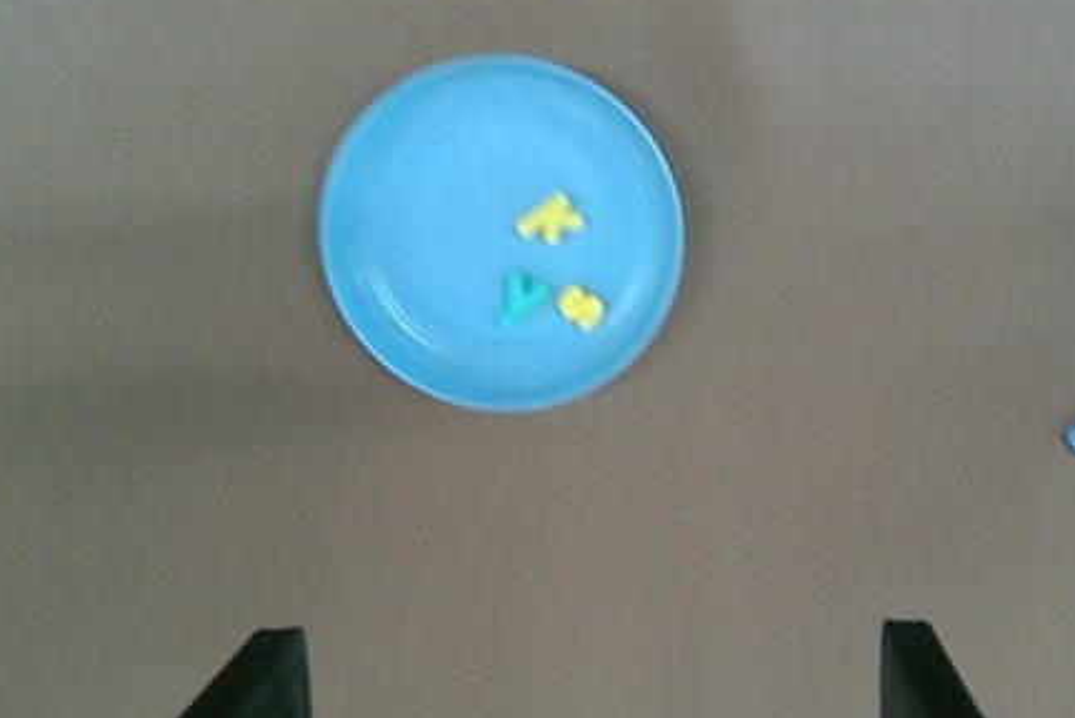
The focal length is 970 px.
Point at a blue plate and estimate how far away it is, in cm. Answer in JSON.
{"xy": [488, 316], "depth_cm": 56.2}
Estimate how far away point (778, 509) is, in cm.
61.1
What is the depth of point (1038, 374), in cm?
60.7
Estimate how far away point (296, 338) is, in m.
0.561
